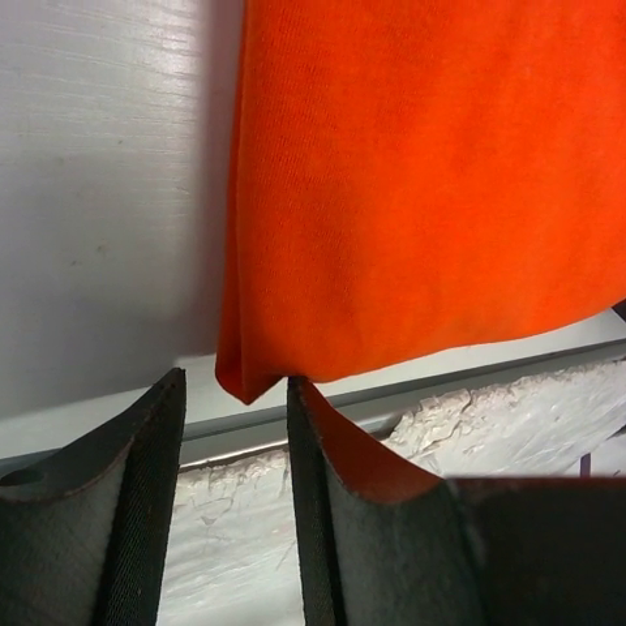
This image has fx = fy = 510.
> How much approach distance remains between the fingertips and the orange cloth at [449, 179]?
3.2 centimetres
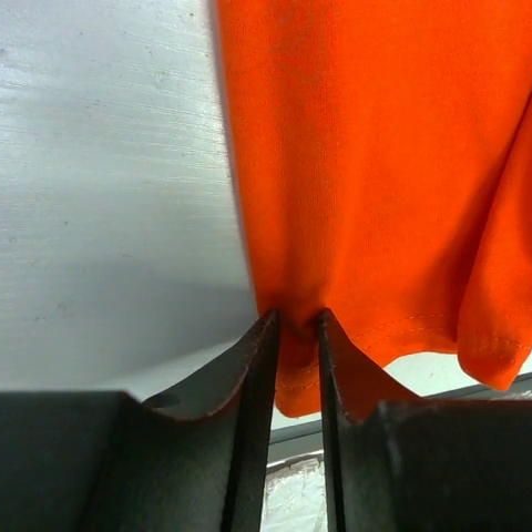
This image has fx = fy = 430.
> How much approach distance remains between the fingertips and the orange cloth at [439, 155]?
4.3 centimetres
